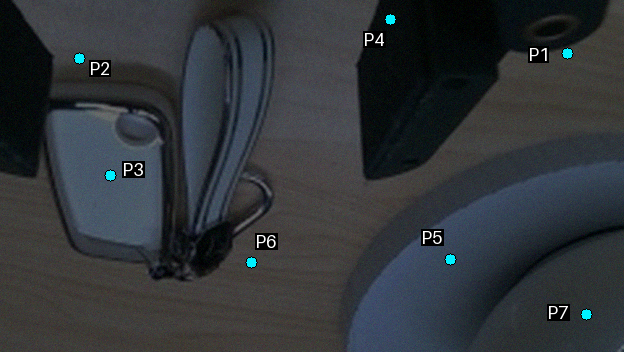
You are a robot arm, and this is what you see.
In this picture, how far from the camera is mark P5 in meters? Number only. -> 0.211
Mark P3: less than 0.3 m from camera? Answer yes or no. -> yes
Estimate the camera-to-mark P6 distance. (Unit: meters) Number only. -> 0.220
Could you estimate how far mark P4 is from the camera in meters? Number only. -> 0.086
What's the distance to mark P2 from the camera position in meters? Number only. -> 0.163
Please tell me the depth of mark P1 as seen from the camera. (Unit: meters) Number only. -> 0.182
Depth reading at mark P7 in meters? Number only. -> 0.164
